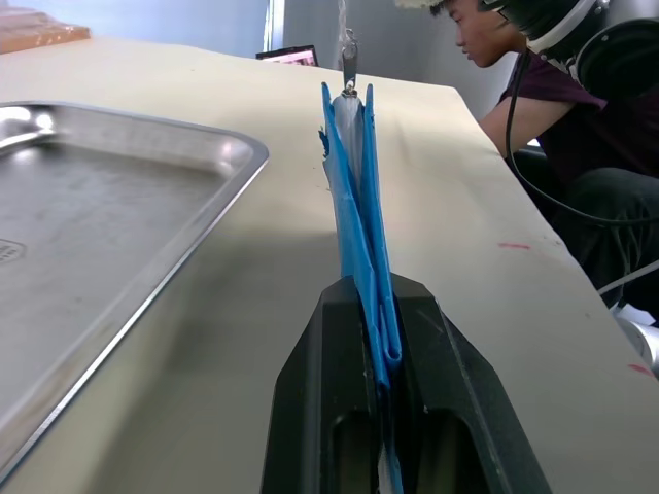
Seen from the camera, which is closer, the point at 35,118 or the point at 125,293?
the point at 125,293

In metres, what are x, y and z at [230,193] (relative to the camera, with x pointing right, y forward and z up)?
(-0.054, 0.217, 0.029)

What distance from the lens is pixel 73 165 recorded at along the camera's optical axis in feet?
0.896

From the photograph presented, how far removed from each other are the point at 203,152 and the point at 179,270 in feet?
0.413

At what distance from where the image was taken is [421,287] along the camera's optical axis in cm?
7.7

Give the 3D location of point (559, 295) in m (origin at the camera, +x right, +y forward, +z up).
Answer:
(0.121, 0.214, -0.026)

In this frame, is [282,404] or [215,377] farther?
[215,377]

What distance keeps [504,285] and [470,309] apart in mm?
33

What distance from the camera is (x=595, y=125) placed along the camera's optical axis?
2.765 feet

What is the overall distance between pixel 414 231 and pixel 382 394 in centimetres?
19.6

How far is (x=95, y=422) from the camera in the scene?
126 mm

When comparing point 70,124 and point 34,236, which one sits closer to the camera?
point 34,236

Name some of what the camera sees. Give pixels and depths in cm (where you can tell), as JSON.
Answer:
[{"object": "pack", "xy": [352, 185], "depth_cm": 10.7}, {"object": "seated person", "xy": [545, 92]}]

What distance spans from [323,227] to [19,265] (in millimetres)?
150

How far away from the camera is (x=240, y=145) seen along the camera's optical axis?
0.919 ft

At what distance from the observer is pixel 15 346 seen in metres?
0.147

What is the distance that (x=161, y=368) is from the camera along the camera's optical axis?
0.476 feet

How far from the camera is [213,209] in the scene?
0.202m
